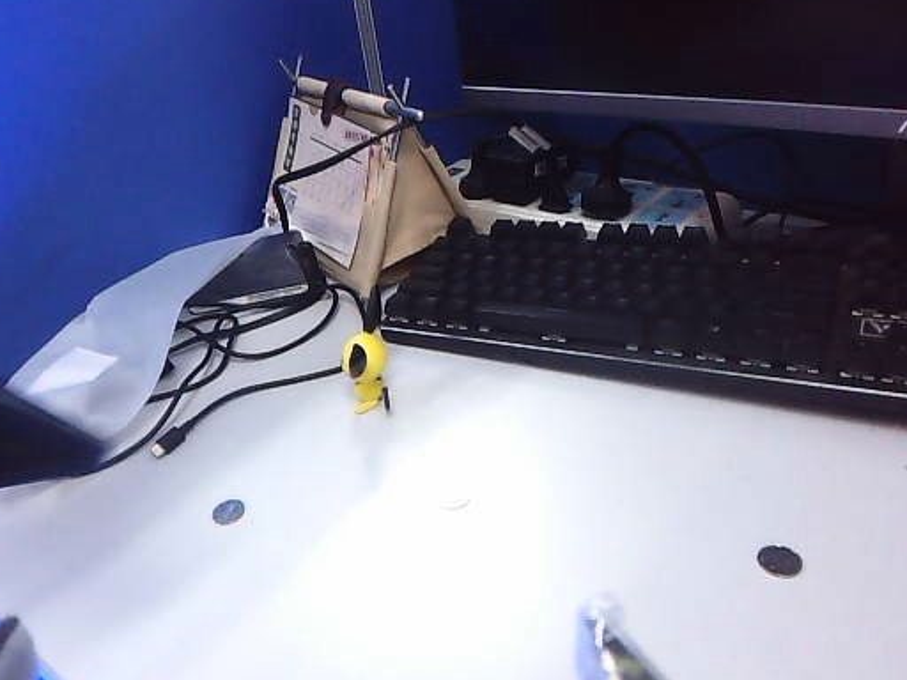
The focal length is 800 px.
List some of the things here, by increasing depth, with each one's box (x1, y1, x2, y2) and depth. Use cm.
dark round coin: [756, 545, 802, 577]; 37.2 cm
dark round coin: [213, 499, 244, 526]; 46.8 cm
small yellow figurine: [342, 331, 390, 414]; 51.3 cm
black power plug: [581, 151, 632, 220]; 62.3 cm
white power strip: [448, 159, 742, 237]; 63.7 cm

